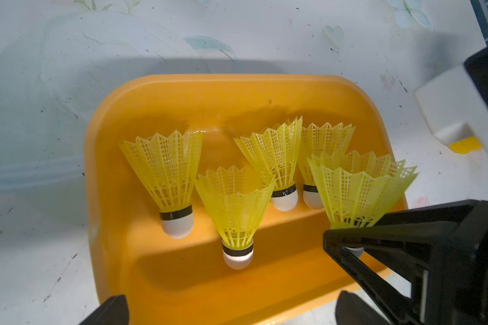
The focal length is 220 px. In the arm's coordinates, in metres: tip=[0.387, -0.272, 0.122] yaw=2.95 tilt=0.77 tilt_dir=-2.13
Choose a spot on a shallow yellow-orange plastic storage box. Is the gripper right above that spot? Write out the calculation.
Shallow yellow-orange plastic storage box: pixel (229, 82)
Spot straight below the gripper: (190, 262)
Error right in the picture ≈ 0.014 m
Error up in the picture ≈ 0.126 m
Picture right, in the arm's axes = (cos(yaw), sin(yaw)) = (cos(2.95), sin(2.95)) = (-0.982, 0.190)
Picture up, in the arm's axes = (-sin(yaw), cos(yaw)) = (-0.190, -0.982)
Move = error right × picture right + error up × picture up = 0.014 × (-0.982, 0.190) + 0.126 × (-0.190, -0.982) = (-0.038, -0.121) m
New position = tip + move = (0.387, -0.272) + (-0.038, -0.121) = (0.349, -0.393) m
Length of the move = √((-0.038)² + (-0.121)²) = 0.127 m
Lined up (within 0.02 m)? 0.127 ≥ 0.02, so no
